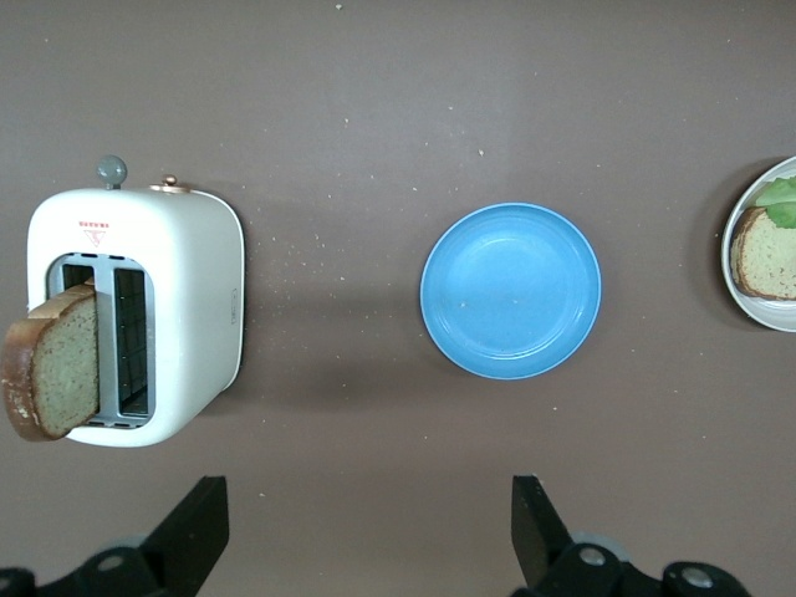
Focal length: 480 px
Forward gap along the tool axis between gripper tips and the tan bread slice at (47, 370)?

The tan bread slice at (47, 370) lies ahead of the gripper tips, along the gripper axis, by 180 millimeters.

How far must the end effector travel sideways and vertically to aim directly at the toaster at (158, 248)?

Depth aside, aligning with the toaster at (158, 248) needs a move of 185 millimeters to the left and 87 millimeters up.

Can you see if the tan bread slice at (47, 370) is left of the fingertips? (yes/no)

yes

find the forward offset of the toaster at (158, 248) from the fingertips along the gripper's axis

The forward offset of the toaster at (158, 248) from the gripper's fingertips along the gripper's axis is 227 millimeters.

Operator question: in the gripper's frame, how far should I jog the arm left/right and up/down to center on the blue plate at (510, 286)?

Aligning the claw with the blue plate at (510, 286) in the gripper's frame takes 132 millimeters to the right and 48 millimeters up.

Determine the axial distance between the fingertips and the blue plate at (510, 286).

Along the tool axis, the blue plate at (510, 286) sits beyond the tool tip by 387 millimeters.

